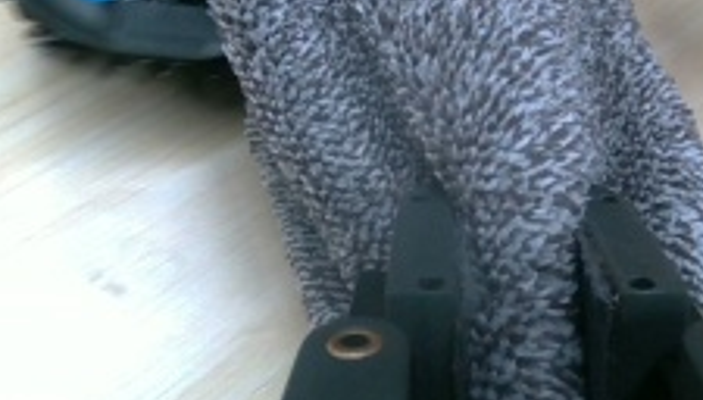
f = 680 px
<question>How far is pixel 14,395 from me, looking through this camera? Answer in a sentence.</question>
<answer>The z-distance from the camera to pixel 14,395 is 5.9 inches.</answer>
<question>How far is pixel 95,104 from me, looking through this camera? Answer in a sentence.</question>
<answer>The z-distance from the camera to pixel 95,104 is 6.8 inches.</answer>
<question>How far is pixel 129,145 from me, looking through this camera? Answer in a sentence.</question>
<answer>The z-distance from the camera to pixel 129,145 is 6.8 inches.</answer>
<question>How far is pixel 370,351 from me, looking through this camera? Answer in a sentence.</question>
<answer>The z-distance from the camera to pixel 370,351 is 2.7 inches.</answer>
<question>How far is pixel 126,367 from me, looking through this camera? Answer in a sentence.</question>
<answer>The z-distance from the camera to pixel 126,367 is 6.1 inches.</answer>
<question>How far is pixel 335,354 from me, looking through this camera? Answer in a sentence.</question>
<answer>The z-distance from the camera to pixel 335,354 is 2.7 inches.</answer>
